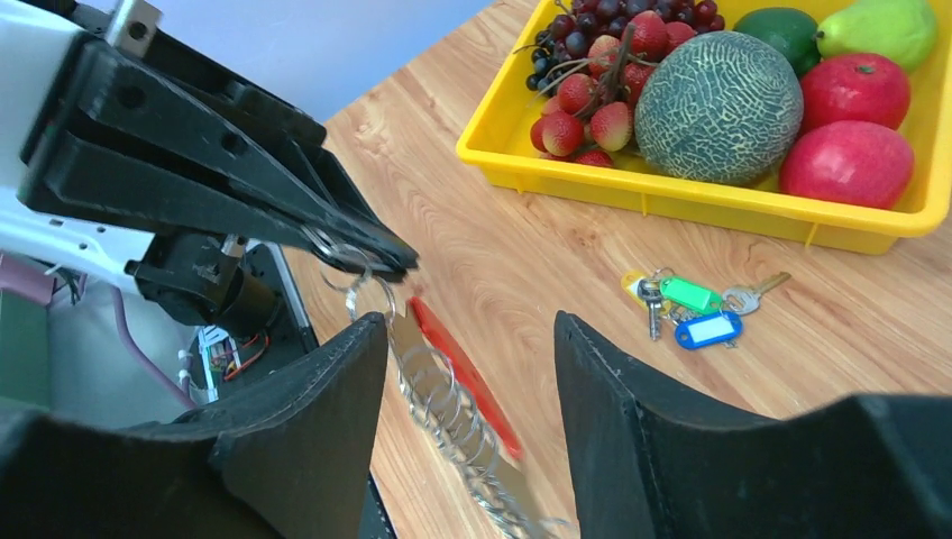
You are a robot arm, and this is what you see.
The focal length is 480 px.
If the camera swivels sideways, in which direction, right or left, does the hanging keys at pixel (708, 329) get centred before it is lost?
right

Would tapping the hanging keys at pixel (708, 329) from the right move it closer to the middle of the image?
yes

